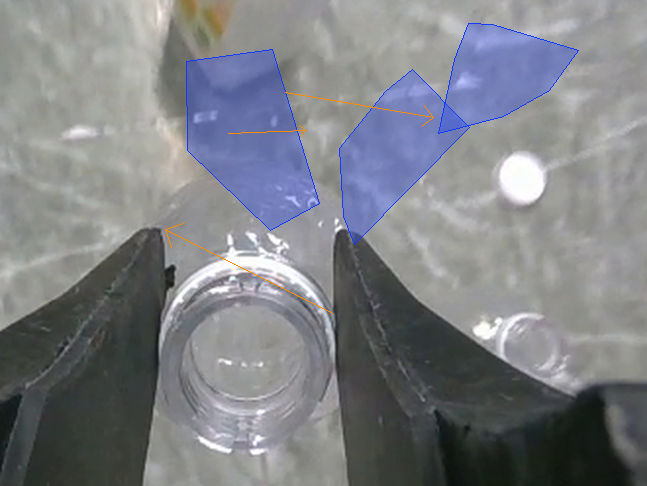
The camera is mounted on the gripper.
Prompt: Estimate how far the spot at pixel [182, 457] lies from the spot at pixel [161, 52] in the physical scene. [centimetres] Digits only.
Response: 28.1

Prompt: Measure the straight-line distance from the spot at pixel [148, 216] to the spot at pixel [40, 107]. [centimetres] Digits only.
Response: 10.7

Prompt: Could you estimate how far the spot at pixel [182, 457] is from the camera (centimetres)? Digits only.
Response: 51.7

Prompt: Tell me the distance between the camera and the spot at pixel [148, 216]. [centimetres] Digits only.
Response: 53.0

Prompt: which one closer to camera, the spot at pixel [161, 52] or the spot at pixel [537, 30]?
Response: spot at pixel [161, 52]

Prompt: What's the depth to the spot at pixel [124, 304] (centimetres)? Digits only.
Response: 10.7

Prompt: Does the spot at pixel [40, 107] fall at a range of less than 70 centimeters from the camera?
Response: Yes.

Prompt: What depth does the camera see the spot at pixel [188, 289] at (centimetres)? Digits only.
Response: 15.6

